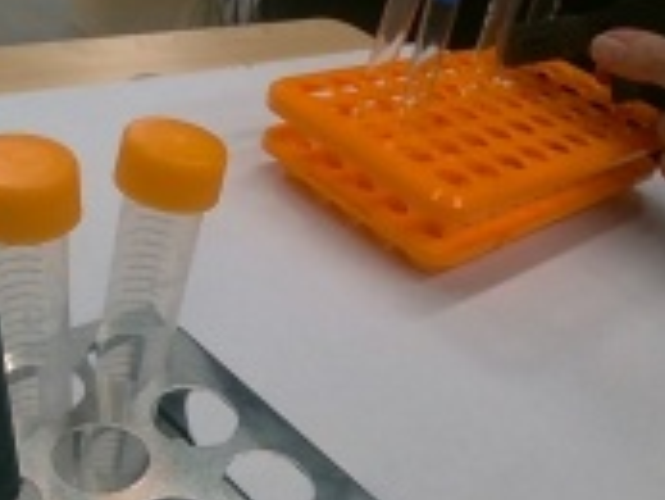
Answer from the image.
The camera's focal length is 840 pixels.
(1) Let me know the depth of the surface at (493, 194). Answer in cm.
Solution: 37.5 cm
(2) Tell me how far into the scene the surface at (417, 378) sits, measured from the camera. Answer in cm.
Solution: 32.6 cm
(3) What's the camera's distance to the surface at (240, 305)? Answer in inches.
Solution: 13.4 in
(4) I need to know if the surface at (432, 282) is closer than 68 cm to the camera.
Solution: yes
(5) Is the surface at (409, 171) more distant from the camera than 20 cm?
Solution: yes
